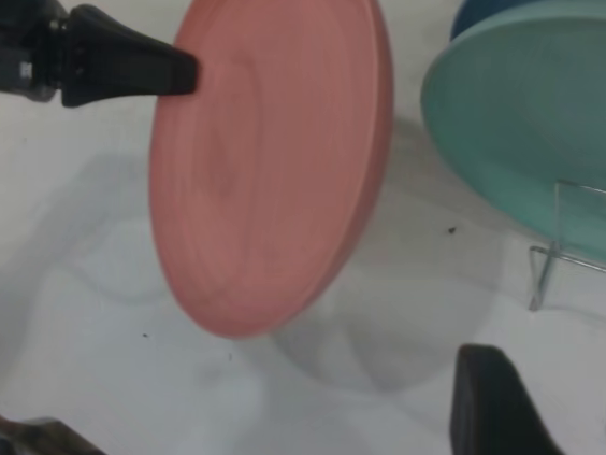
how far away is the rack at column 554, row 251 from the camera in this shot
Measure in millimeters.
396 mm
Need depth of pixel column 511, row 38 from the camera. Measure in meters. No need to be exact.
0.28 m
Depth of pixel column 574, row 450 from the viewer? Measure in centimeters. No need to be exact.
35 cm
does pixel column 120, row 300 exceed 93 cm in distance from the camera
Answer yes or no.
no
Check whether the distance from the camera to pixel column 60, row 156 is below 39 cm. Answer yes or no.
no
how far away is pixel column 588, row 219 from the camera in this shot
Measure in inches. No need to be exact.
15 in
